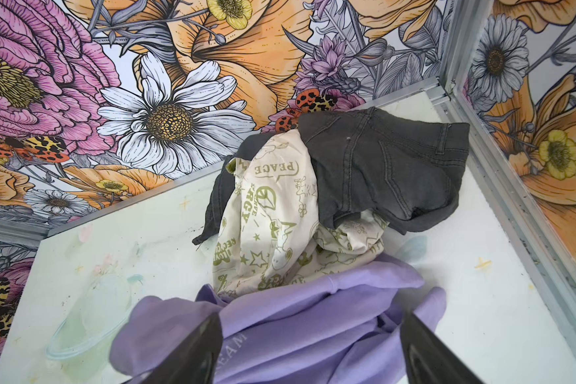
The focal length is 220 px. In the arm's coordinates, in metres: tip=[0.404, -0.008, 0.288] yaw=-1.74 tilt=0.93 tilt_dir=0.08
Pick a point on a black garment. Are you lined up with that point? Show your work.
Black garment: at (383, 166)
Going straight down, the gripper lands at: (355, 312)
Offset right in the image ≈ 0.050 m
Offset up in the image ≈ 0.156 m
Image right, in the arm's axes = (cos(yaw), sin(yaw)) = (cos(-1.74), sin(-1.74)) = (-0.168, -0.986)
Image up, in the arm's axes = (-sin(yaw), cos(yaw)) = (0.986, -0.168)
Move = offset right × image right + offset up × image up = 0.050 × (-0.168, -0.986) + 0.156 × (0.986, -0.168) = (0.145, -0.076) m
Target = tip + move = (0.404, -0.008) + (0.145, -0.076) = (0.549, -0.084) m
Length of the move = √(0.145² + (-0.076)²) = 0.164 m
Lined up (within 0.02 m)? 0.164 ≥ 0.02, so no
